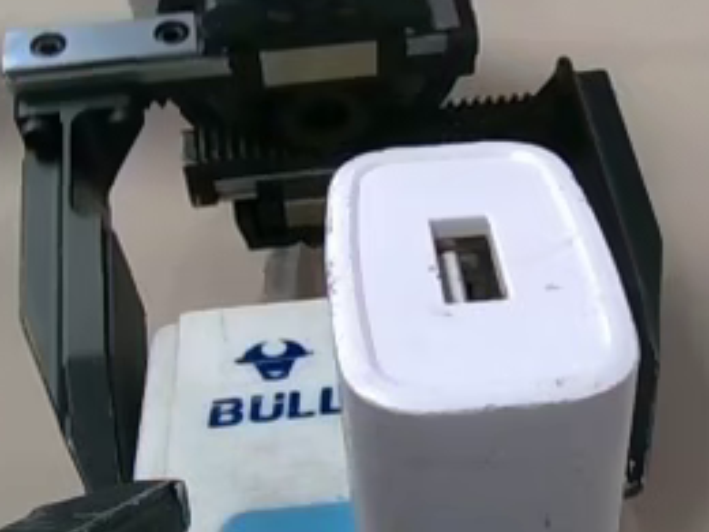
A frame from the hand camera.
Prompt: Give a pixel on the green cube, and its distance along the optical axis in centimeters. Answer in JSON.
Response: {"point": null, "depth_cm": null}

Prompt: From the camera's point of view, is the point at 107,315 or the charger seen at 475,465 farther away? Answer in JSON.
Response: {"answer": "point at 107,315"}

